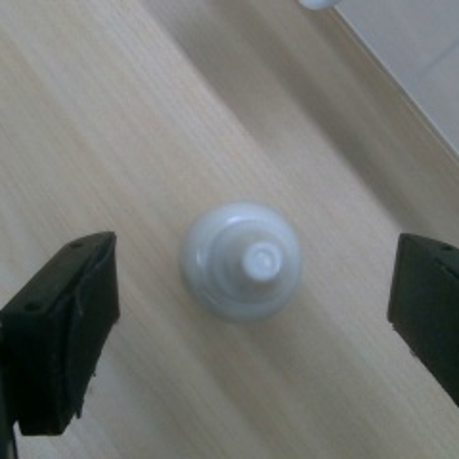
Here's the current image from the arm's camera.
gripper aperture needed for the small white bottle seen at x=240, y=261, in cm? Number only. 4.2
